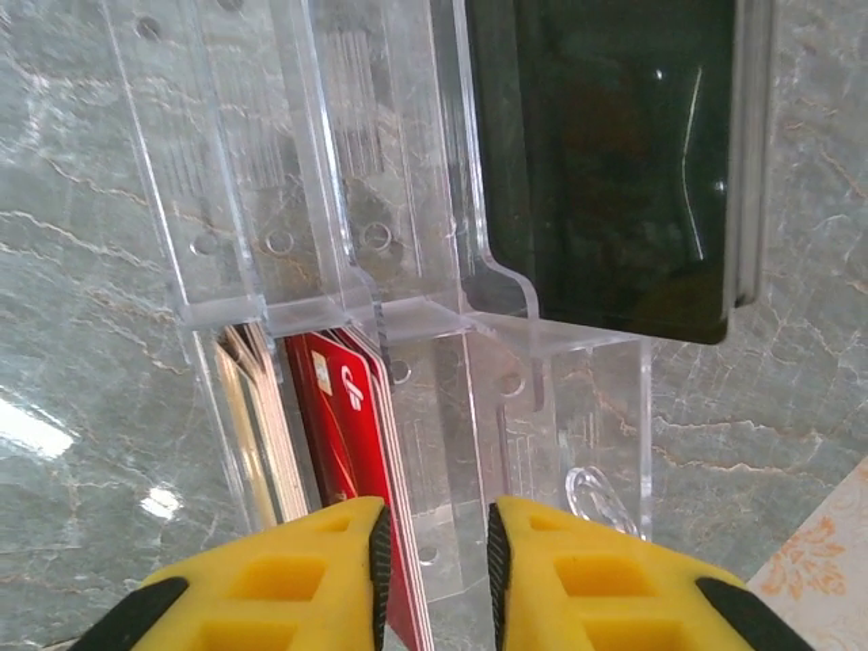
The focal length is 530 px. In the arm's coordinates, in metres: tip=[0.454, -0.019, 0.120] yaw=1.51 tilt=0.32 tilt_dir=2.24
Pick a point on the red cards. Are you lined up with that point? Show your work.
Red cards: at (346, 463)
Spot straight below the gripper: (414, 455)
Offset right in the picture ≈ -0.014 m
Offset up in the picture ≈ -0.012 m
Picture right, in the arm's axes = (cos(yaw), sin(yaw)) = (cos(1.51), sin(1.51)) = (0.061, 0.998)
Picture up, in the arm's axes = (-sin(yaw), cos(yaw)) = (-0.998, 0.061)
Move = offset right * picture right + offset up * picture up = -0.014 * (0.061, 0.998) + (-0.012) * (-0.998, 0.061) = (0.011, -0.015) m
New position = tip + move = (0.454, -0.019) + (0.011, -0.015) = (0.465, -0.034) m
Length of the move = sqrt(0.011^2 + (-0.015)^2) = 0.019 m
Lined up (within 0.02 m)? 0.019 < 0.02, so yes
